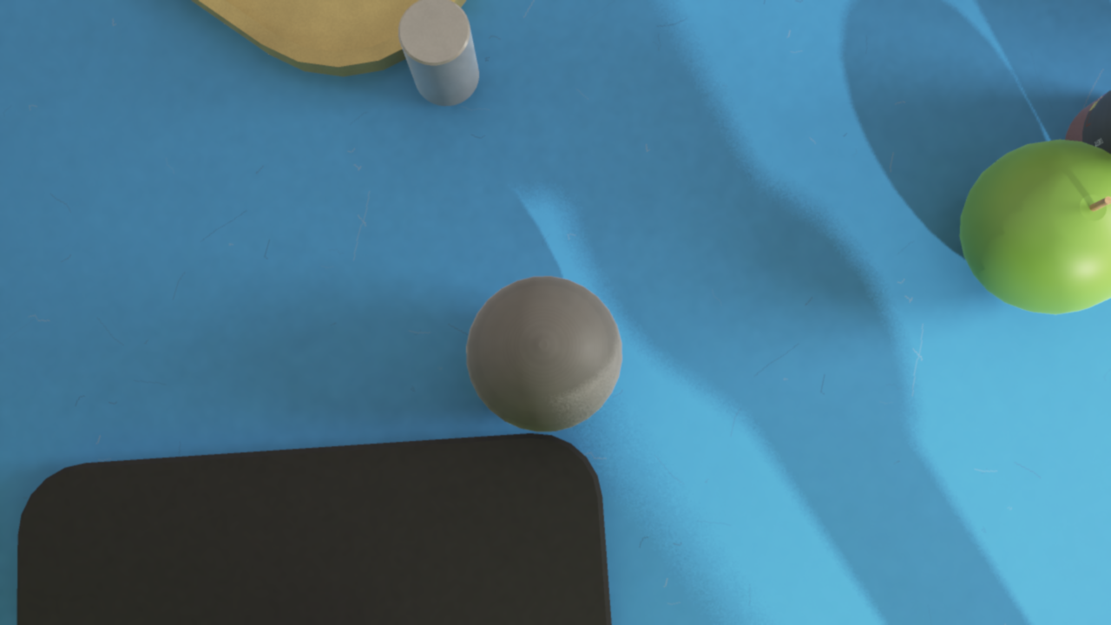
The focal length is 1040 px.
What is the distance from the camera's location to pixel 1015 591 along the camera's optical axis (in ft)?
1.294

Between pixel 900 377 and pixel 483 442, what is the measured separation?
16.4 cm

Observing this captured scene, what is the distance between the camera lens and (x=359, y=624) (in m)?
0.384

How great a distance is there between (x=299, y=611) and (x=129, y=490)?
79 mm

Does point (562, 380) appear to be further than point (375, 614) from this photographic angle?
No

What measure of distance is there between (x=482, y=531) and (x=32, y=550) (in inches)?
6.60

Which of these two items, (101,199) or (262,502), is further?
(101,199)

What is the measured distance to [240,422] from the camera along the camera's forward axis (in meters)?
0.405

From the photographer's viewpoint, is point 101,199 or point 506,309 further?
point 101,199

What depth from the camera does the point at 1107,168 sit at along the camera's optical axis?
0.362m

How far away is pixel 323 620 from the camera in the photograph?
38.4cm

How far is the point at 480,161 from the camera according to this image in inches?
16.54

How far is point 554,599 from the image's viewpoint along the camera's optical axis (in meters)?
0.385

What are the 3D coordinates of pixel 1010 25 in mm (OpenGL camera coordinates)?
(187, 118, -428)

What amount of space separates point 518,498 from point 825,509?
11.8 cm

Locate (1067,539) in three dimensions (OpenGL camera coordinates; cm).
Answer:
(19.5, -8.7, -39.7)

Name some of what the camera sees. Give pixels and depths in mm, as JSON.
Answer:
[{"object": "ball", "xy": [543, 353], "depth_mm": 352}]

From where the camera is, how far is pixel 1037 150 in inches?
14.64
